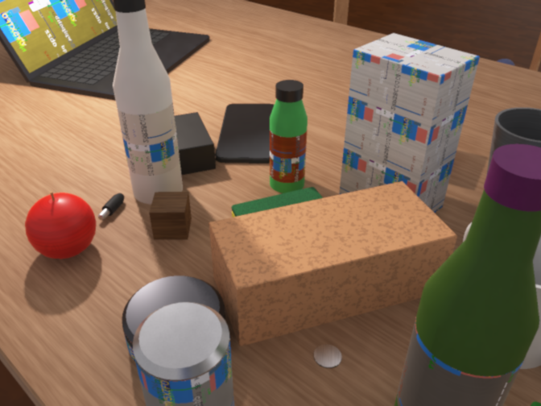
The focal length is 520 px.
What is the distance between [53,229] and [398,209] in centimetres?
32.2

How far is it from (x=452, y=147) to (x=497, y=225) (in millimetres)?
312

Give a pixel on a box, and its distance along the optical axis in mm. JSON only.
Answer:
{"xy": [194, 144], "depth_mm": 637}

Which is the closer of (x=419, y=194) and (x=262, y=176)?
(x=419, y=194)

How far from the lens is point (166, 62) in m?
0.921

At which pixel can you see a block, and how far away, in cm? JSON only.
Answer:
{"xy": [171, 215], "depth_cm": 53.0}

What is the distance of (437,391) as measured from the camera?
12.03 inches

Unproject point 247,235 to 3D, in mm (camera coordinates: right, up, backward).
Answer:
(-20, -28, -448)

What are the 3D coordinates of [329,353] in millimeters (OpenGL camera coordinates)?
(48, -123, -433)

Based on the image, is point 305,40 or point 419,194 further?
point 305,40

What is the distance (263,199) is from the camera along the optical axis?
559 millimetres

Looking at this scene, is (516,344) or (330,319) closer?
(516,344)

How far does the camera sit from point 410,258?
0.447 metres

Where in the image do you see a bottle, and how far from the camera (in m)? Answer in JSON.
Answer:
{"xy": [145, 106], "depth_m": 0.528}

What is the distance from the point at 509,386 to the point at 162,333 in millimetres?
196

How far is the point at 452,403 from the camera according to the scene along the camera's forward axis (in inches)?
11.99

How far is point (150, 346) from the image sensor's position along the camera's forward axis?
274 mm

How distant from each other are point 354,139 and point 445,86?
0.381 feet

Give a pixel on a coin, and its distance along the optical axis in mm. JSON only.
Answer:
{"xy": [327, 356], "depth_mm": 430}

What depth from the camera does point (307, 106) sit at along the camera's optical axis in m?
0.802

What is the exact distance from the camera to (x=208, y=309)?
11.63 inches
